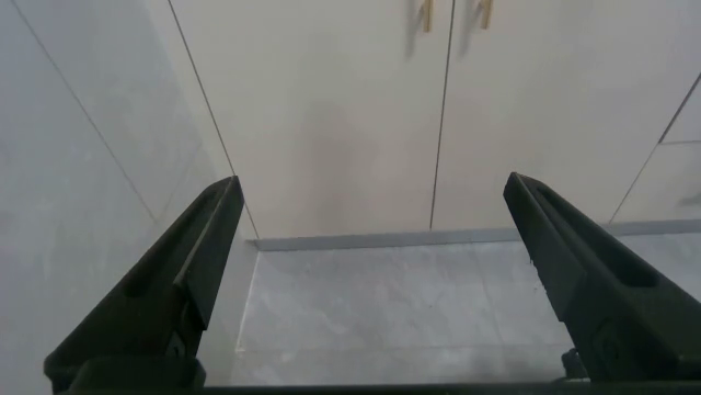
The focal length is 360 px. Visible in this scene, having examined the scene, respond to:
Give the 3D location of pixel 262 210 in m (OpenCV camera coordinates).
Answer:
(-0.185, 0.022, 0.782)

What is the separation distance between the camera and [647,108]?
2.022ft

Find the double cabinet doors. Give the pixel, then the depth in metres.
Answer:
(438,120), 0.631 metres

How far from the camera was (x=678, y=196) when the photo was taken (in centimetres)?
75.9

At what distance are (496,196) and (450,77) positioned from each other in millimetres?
305

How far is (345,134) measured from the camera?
649 mm

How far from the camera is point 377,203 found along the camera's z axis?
768mm

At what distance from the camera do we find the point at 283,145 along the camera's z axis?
66.3 cm

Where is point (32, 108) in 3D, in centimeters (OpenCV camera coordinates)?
(-29.9, -8.7, 34.0)

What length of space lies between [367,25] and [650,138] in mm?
571

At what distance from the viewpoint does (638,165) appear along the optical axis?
70.2cm

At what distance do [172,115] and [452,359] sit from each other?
2.268 feet

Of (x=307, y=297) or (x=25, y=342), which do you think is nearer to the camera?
(x=25, y=342)

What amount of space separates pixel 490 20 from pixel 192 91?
0.47 m

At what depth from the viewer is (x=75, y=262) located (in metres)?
0.38

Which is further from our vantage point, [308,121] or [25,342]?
[308,121]

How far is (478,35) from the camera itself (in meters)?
0.53

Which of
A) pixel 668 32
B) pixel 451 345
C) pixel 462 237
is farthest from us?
pixel 462 237
